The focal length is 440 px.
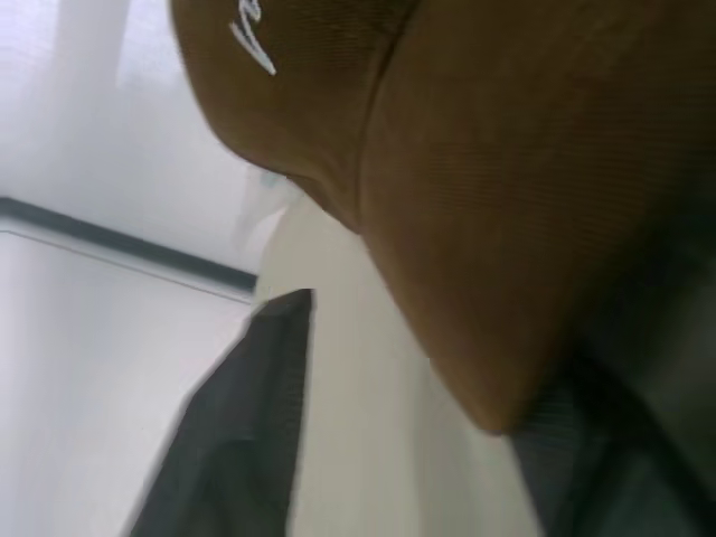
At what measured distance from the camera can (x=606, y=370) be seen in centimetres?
6.9

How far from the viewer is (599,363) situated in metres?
0.070

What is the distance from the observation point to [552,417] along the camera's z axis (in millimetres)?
69

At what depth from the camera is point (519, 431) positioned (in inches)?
2.84
